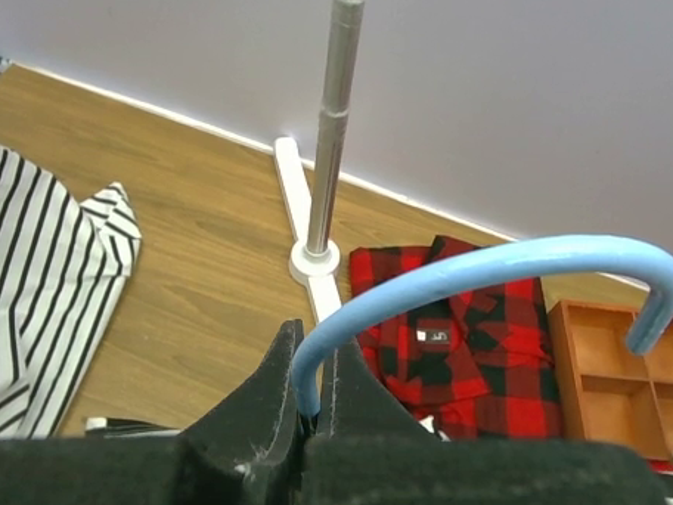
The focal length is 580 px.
Checking the spot at <478, 213> against the spot at <635, 9>, the one with less depth is the spot at <635, 9>.
The camera sees the spot at <447, 84> at a depth of 62 centimetres.
The spot at <620, 174> has a depth from the camera of 64 centimetres.
Depth-wise, the spot at <46, 33> exceeds the spot at <140, 411> by 19 centimetres.
Seen from the camera, the spot at <347, 5> lies at a depth of 39 centimetres.
